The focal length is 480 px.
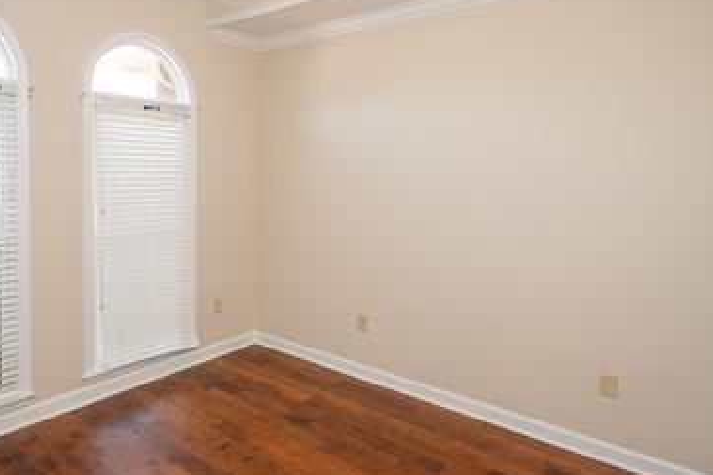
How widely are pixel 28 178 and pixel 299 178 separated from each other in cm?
194

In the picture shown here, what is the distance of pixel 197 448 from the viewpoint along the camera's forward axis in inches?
100

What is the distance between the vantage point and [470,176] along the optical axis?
10.0 feet

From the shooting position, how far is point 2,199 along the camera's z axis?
2295mm

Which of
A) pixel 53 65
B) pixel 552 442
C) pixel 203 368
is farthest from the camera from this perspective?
pixel 203 368

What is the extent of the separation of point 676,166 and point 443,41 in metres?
1.38

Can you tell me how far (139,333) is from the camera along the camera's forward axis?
10.2 feet

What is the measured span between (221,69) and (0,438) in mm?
2766

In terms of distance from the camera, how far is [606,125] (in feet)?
8.78

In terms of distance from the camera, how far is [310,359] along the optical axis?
3830 mm

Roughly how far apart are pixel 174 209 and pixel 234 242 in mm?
662

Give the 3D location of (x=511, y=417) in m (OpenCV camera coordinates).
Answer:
(0.82, 0.99, 3.09)

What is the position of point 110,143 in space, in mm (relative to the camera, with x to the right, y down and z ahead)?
(-1579, -604, 2781)

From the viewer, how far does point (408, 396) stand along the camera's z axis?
11.2 ft

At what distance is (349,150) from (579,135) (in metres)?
1.42

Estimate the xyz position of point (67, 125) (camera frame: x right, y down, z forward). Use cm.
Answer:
(-171, -66, 252)

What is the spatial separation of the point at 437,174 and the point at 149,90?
2008mm

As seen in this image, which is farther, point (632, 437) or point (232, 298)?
point (232, 298)

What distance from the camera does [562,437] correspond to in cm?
295

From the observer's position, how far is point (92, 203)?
2717mm

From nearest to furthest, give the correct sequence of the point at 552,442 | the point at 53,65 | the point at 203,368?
the point at 53,65 < the point at 552,442 < the point at 203,368

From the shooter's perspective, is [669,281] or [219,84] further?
[219,84]

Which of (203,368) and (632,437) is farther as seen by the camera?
(203,368)
